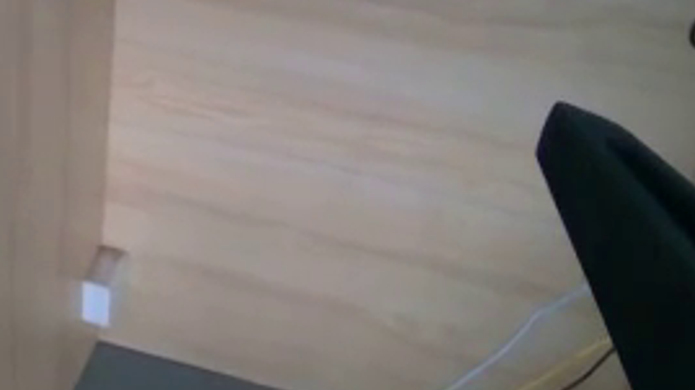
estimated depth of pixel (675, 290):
11.0 cm
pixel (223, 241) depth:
117.2 cm
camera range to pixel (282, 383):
134.1 cm
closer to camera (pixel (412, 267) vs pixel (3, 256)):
pixel (3, 256)
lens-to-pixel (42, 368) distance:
106.9 cm
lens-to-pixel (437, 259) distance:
115.5 cm
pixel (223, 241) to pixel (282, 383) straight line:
29.5 cm
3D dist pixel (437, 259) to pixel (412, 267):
3.6 cm
